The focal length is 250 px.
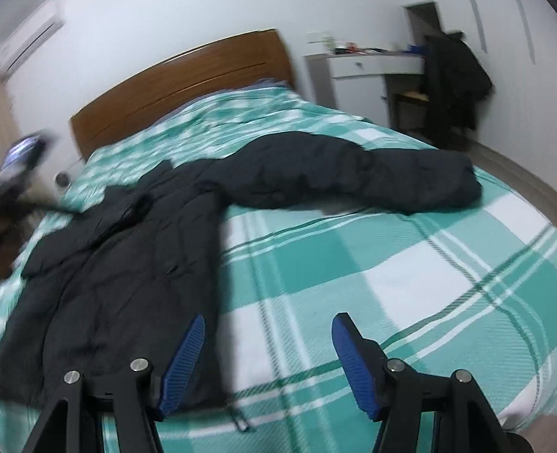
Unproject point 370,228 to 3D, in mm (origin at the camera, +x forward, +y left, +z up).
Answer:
(281, -109, -1)

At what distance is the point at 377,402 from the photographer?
0.188 ft

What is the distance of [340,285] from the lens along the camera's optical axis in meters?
0.225

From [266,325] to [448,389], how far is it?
16.9cm

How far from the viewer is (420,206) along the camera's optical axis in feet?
0.912

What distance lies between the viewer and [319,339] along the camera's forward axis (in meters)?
0.184

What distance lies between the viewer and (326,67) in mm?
1462

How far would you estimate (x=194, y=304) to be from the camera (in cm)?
18.5

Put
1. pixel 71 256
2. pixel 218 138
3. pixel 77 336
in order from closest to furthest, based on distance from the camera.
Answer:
pixel 77 336, pixel 71 256, pixel 218 138

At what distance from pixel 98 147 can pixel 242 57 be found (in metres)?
1.350

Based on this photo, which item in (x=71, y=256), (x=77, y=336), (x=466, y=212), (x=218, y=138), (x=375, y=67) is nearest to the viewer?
(x=77, y=336)

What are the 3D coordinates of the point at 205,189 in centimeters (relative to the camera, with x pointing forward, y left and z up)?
(39.2, 11.8, 6.2)

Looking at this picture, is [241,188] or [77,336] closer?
[77,336]

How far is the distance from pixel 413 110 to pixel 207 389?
2.589 meters

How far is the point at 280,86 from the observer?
1517 mm

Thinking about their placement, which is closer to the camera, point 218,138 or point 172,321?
point 172,321

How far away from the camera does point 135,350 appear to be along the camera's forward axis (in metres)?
0.150

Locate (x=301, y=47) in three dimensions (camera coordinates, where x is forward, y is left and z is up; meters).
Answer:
(1.685, -0.208, 1.513)

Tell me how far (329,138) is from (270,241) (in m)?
0.230

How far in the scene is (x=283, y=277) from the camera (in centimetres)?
25.1

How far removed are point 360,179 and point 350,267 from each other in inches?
5.29

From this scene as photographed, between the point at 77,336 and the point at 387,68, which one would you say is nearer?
the point at 77,336

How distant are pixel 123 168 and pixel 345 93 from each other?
1500mm
